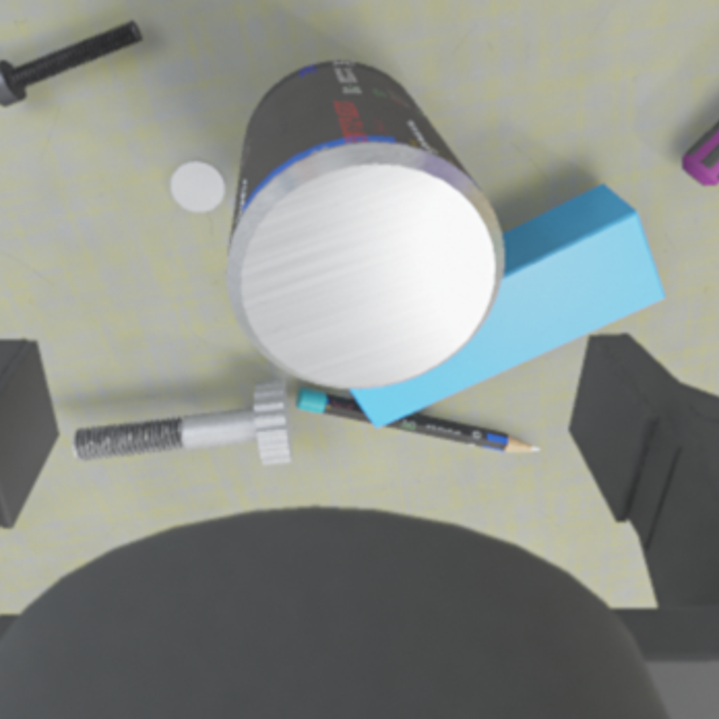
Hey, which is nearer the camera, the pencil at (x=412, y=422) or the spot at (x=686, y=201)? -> The spot at (x=686, y=201)
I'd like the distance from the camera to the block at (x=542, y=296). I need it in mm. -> 275 mm
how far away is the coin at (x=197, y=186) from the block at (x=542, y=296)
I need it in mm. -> 148 mm
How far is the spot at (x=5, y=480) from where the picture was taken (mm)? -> 99 mm
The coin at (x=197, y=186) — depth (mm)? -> 260 mm
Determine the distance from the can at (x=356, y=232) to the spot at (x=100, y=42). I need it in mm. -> 132 mm
